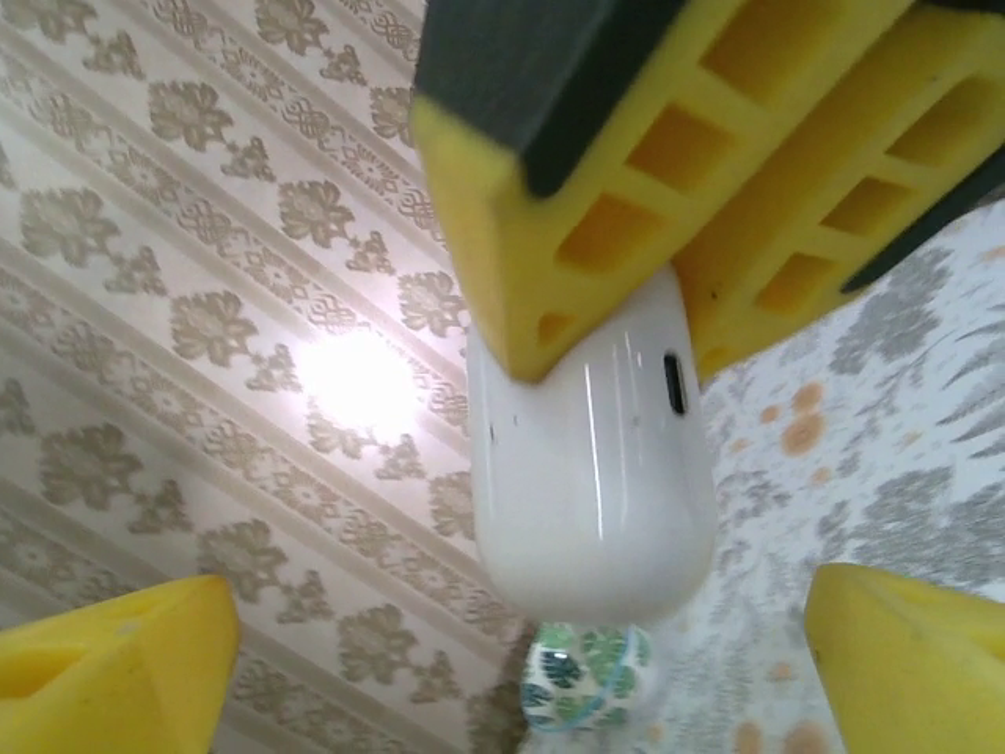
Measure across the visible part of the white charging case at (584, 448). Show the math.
Real size ≈ 3.6 cm
Edges: (569, 352), (613, 623)
Apparent size = √((613 − 569)² + (623 − 352)²) = 275 px
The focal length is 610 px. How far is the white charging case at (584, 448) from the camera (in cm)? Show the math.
Distance = focal length × real size ÷ apparent size = 610 × 3.6 ÷ 275 = 8.0 cm
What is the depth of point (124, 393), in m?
0.49
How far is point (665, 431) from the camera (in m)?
0.08
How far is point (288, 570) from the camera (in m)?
0.51
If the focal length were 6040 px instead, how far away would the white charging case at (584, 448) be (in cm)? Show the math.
Distance = focal length × real size ÷ apparent size = 6040 × 3.6 ÷ 275 = 79.1 cm
